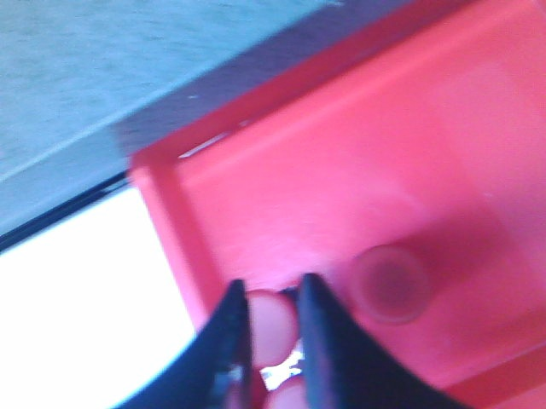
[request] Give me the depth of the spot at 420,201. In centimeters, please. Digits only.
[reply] 27.3
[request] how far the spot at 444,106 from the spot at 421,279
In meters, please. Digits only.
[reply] 0.131
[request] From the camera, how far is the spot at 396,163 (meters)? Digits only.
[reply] 0.281
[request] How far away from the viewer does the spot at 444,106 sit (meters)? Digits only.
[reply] 0.282
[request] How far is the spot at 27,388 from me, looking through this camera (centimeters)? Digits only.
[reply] 30.2
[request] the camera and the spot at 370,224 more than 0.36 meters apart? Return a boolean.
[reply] false
